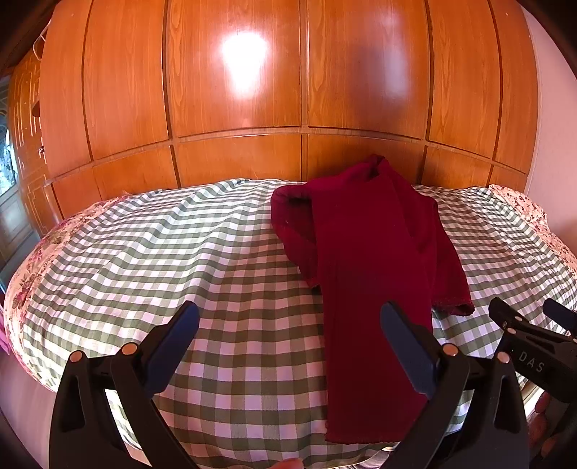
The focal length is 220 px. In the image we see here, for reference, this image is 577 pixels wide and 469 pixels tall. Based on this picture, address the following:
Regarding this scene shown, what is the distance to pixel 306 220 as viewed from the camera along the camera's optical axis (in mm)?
363

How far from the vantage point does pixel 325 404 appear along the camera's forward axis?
149 millimetres

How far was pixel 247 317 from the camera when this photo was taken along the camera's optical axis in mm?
227

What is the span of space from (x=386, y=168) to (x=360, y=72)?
0.918ft

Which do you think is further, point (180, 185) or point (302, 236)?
point (180, 185)

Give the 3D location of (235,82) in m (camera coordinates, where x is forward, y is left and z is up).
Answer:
(0.464, 0.137, 0.420)

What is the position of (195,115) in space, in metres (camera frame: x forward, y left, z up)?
(0.509, 0.257, 0.352)

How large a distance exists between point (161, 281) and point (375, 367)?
0.934 ft

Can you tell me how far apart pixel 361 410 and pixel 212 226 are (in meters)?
0.36

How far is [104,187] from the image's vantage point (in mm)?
600

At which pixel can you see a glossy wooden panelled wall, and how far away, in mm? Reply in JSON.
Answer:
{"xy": [288, 90], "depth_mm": 483}

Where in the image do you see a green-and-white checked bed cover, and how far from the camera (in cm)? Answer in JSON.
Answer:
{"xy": [180, 252], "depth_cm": 33.4}

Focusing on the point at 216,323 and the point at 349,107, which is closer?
the point at 216,323

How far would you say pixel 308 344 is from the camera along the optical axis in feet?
0.65

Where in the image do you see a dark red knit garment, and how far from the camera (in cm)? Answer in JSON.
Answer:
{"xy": [367, 260], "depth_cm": 22.9}

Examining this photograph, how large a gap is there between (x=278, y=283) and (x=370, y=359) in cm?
14.8

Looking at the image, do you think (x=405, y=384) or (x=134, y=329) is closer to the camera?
(x=405, y=384)

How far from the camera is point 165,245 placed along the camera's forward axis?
0.35 metres

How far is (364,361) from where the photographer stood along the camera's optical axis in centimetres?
15.8

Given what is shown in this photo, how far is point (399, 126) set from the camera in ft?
1.74
